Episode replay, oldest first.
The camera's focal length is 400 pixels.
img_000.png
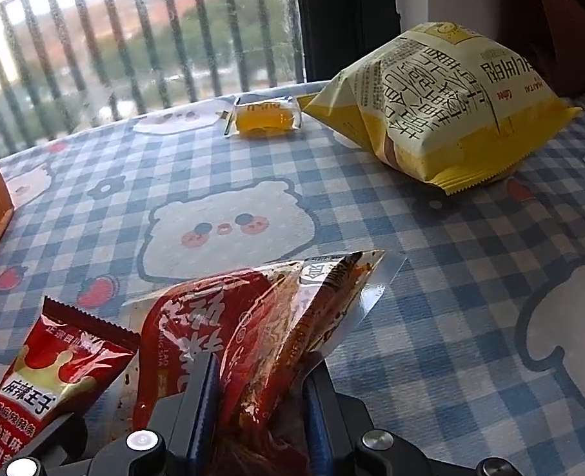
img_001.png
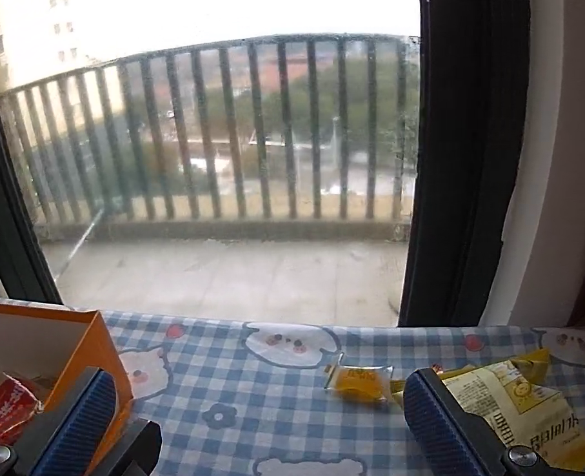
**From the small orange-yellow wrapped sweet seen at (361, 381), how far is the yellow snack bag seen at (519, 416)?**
6.3 inches.

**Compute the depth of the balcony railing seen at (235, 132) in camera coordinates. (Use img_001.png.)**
22.1 inches.

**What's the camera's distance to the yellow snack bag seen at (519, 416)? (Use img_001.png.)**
8.6 inches.

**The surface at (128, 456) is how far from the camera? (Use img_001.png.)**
3.4 inches.

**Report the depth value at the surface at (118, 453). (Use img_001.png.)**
3.4 inches.

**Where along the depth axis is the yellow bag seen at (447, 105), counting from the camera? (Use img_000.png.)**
6.9 inches.

